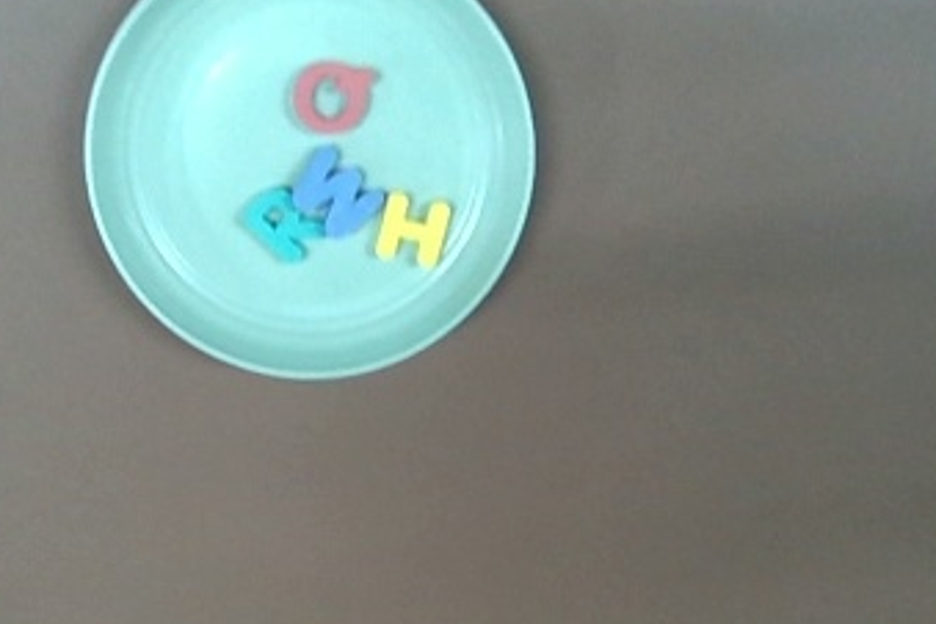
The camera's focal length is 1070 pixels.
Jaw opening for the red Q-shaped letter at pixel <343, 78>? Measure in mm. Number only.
35

